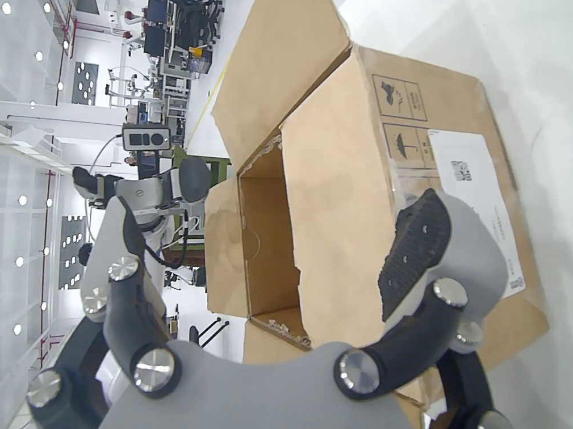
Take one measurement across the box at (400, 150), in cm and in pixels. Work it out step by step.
Actual span: about 33.4 cm
Edge pixels: (226, 144), (504, 154)
Span in pixels = sqrt((504 - 226)^2 + (154 - 144)^2) = 278 px
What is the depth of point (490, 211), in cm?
19.8
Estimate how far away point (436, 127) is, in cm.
19.7
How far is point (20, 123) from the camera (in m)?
5.122
